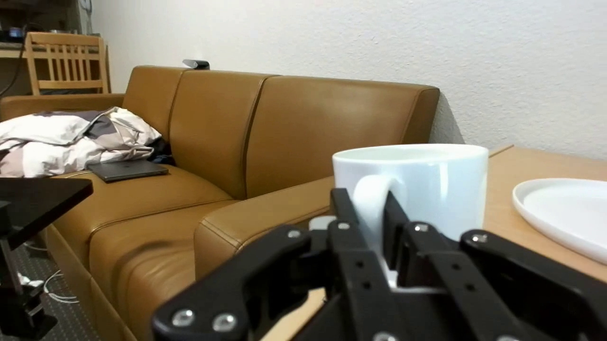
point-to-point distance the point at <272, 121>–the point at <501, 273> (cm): 110.4
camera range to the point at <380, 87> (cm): 94.7
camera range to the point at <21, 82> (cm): 215.3
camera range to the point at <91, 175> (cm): 120.1
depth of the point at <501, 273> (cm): 11.2
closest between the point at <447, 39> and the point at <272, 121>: point at <447, 39>
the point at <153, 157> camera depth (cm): 147.1
